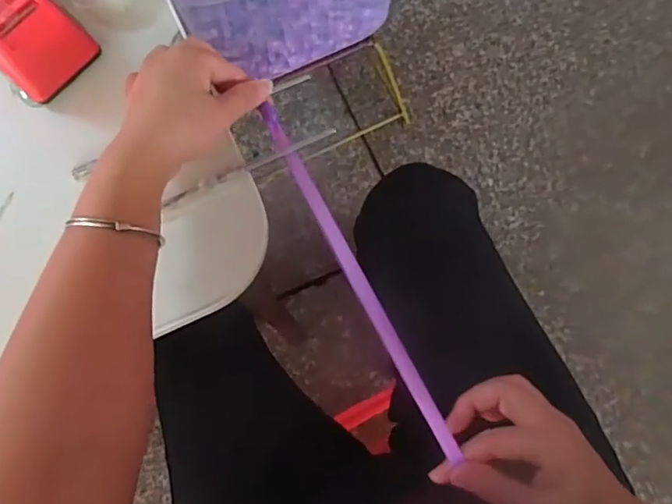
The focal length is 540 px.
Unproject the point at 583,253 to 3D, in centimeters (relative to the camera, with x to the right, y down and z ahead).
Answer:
(51.4, 0.4, 111.5)

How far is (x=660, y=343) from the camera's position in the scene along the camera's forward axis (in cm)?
107.3

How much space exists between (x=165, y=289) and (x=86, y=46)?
18.6 centimetres

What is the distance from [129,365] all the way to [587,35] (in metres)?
1.316

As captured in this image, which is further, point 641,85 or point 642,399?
point 641,85

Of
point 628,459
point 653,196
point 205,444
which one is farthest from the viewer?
point 653,196

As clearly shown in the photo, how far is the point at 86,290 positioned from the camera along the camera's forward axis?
0.268 meters

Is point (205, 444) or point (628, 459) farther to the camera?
point (628, 459)

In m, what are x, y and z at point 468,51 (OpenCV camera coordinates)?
(0.307, -0.463, 1.239)

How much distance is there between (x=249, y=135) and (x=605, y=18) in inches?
34.30

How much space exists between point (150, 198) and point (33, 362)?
112 mm

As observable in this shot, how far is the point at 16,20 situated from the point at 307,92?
36.66 inches

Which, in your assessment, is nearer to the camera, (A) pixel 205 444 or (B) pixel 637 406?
(A) pixel 205 444

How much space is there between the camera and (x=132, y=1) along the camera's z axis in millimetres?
423

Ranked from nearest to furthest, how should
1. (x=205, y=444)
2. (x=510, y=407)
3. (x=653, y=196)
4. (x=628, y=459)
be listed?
(x=510, y=407) → (x=205, y=444) → (x=628, y=459) → (x=653, y=196)

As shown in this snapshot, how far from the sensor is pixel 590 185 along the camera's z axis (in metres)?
1.164

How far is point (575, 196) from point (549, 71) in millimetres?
300

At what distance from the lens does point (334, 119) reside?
1.202 metres

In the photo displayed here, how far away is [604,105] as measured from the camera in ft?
3.950

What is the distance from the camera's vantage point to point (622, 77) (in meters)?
1.227

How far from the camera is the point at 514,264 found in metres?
1.118

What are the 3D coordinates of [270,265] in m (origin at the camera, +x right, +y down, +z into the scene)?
(-0.135, 0.028, 1.112)

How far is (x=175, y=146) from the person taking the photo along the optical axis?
0.321 m
